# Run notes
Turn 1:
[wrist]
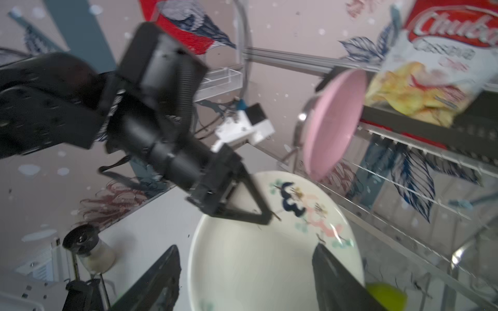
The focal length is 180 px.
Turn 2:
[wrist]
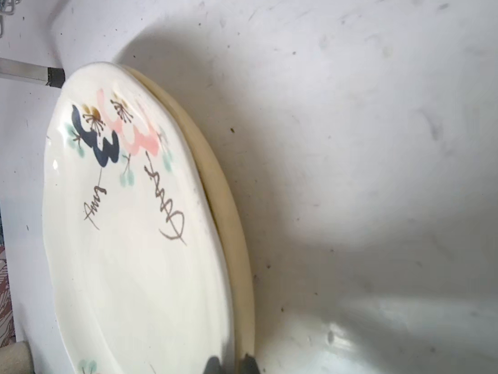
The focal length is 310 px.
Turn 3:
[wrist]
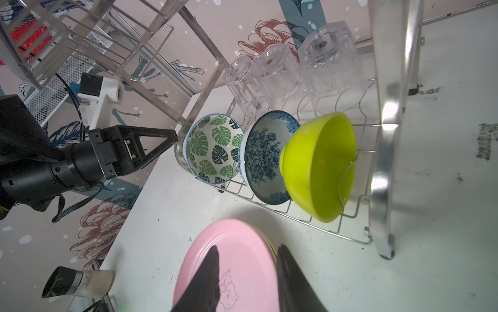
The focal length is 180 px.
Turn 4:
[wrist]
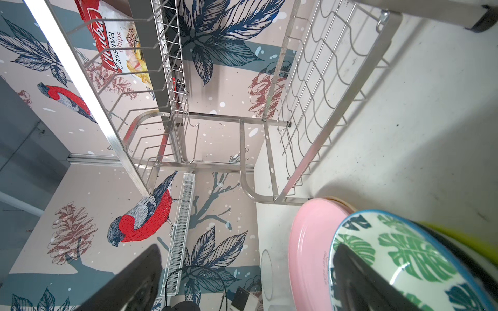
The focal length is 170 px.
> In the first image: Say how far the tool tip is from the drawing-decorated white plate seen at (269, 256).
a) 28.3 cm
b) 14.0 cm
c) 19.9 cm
b)
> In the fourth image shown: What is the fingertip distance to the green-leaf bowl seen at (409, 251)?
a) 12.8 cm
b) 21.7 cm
a)
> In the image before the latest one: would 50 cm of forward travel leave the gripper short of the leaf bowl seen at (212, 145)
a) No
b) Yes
a)
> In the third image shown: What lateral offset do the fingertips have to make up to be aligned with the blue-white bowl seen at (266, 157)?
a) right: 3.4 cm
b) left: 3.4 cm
a)
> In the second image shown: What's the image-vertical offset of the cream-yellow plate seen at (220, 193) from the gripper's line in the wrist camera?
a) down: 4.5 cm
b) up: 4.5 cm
b)
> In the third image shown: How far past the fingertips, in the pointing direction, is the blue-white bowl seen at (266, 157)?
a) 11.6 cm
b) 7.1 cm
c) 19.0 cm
c)
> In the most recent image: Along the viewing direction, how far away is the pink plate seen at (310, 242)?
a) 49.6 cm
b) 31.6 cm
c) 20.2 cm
b)
